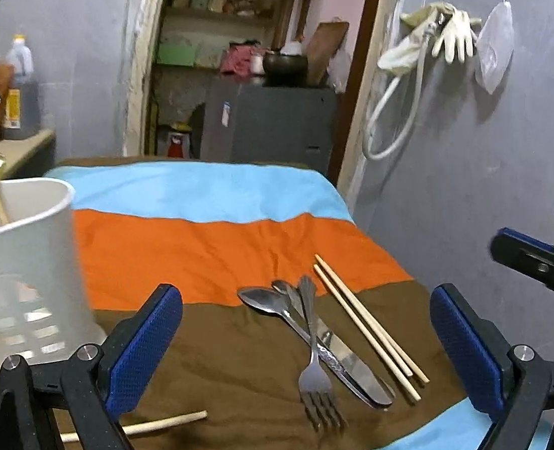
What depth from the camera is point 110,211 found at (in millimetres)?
343

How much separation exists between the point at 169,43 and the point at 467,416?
204.3cm

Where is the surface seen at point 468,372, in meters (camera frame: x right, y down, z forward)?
(0.056, 0.047, 0.073)

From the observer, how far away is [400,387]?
0.659ft

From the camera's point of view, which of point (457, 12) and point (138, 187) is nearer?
point (138, 187)

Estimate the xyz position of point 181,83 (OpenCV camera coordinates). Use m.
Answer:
(-0.644, -0.913, 1.817)

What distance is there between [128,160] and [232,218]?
0.754ft

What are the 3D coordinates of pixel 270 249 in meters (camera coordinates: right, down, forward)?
(-0.008, 0.028, 0.357)

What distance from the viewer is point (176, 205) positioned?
0.40 meters

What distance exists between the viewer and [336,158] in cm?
110.5

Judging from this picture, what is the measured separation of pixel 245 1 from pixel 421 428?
7.444 ft

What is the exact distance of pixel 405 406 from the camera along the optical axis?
0.18m

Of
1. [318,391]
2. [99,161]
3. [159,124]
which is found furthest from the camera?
[159,124]

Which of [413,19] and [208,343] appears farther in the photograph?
[413,19]

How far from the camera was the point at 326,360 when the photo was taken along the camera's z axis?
0.22m

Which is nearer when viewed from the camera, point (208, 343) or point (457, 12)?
point (208, 343)

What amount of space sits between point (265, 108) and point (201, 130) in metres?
0.63

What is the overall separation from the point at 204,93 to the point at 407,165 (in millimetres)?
1484

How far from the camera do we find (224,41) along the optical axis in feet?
5.92

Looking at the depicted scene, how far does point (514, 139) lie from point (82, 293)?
856 mm

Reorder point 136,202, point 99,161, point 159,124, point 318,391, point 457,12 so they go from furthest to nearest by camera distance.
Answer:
point 159,124 > point 457,12 > point 99,161 > point 136,202 > point 318,391

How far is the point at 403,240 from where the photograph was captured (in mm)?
984

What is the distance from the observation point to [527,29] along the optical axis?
0.46 metres
